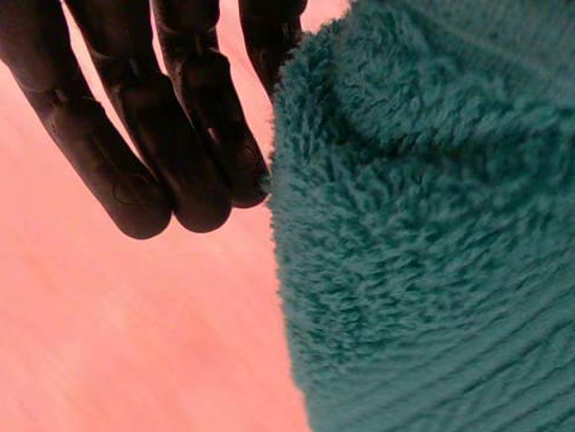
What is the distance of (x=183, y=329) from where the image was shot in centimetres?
47.6

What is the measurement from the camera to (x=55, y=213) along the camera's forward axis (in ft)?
1.517

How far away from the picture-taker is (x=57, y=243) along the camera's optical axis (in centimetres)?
46.0

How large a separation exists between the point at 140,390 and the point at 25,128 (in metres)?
0.293

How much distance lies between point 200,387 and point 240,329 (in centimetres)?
7.2

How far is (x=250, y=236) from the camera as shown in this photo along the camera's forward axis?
498 millimetres

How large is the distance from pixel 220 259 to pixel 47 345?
195mm

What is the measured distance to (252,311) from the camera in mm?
494

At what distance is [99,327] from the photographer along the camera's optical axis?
46.0 cm

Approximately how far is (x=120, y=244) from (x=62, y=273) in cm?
6.4

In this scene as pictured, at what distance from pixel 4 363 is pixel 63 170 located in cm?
20.2

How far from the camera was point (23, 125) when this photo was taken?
18.32 inches

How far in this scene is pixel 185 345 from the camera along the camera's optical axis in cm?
47.6

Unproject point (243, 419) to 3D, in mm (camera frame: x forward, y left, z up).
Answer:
(481, 46, -214)

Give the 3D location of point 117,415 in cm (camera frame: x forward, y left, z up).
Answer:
(45.5, 17.2, -20.3)

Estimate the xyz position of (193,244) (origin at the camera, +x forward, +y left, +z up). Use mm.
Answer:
(486, 99, -30)

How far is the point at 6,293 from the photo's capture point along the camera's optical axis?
0.447 meters

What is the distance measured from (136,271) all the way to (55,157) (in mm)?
143
